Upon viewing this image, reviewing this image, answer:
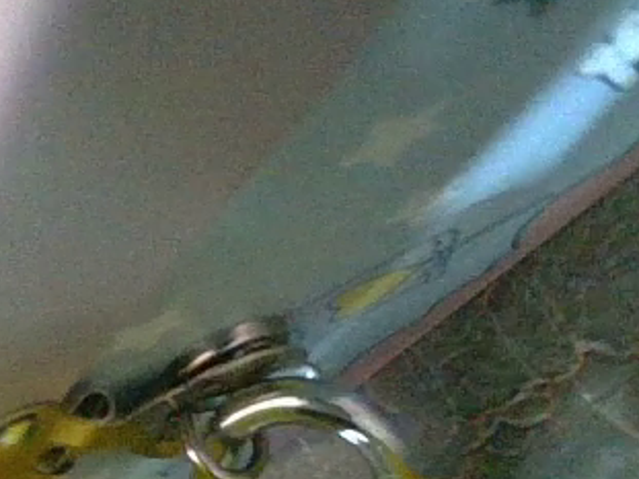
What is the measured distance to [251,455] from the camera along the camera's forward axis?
8.1 cm

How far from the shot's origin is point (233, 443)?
0.079m

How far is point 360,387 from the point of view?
0.401 ft

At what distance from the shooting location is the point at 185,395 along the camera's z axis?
0.079 metres

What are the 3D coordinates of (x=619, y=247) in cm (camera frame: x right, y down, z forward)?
(3.3, 0.1, 8.9)

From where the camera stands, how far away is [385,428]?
0.395 ft

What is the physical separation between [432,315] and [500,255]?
0.57 inches

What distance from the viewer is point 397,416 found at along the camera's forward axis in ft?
0.388

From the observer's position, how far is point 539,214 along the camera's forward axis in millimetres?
86

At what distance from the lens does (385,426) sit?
120 mm

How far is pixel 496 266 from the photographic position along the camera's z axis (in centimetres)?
9.7

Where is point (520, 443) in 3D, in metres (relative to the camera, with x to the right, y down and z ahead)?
(0.025, 0.026, 0.103)

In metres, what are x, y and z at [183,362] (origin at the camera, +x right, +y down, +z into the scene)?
(-0.013, 0.012, 0.077)
